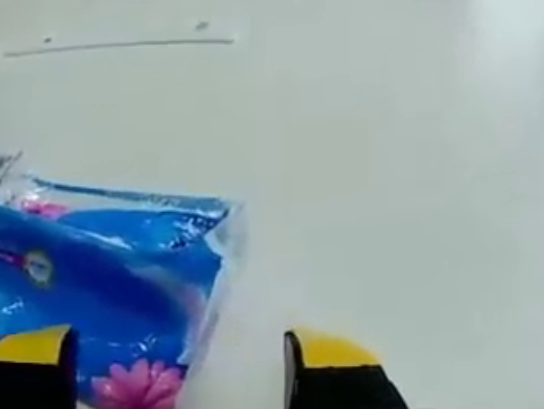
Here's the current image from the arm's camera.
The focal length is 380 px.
farther from camera: the white table at 445,146 or the surface at 36,63? the surface at 36,63
Camera-to-surface at 86,34 range, in centimetres? about 36.8 centimeters
Estimate, in the real 3D scene, the distance from the white table at 445,146 to the surface at 432,258. Report lengths in centimetres. about 8.9 centimeters
Relative to the camera, is the surface at 411,24 nearer than the surface at 104,173? no
